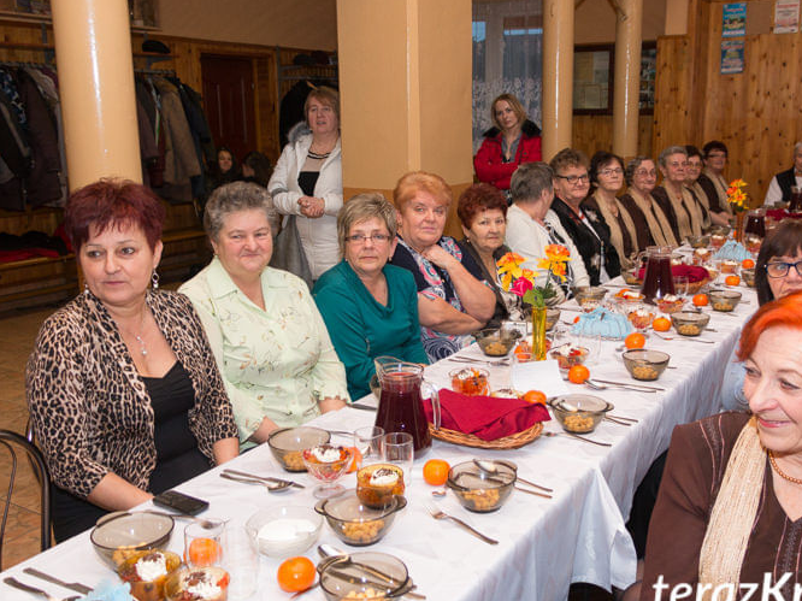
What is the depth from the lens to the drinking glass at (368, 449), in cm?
153.5
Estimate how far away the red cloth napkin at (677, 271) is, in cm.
330.9
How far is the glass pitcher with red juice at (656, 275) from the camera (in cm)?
302.7
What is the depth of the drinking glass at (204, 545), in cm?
117.3
